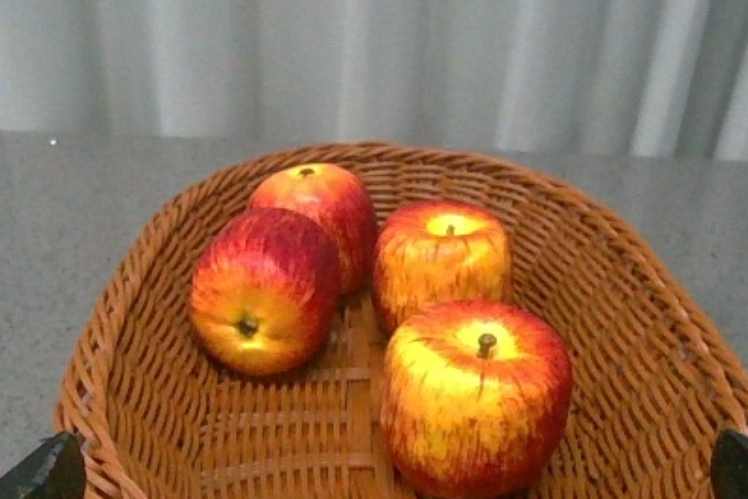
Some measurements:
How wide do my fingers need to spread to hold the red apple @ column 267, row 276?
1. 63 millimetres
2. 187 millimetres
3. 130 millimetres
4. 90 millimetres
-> 1. 63 millimetres
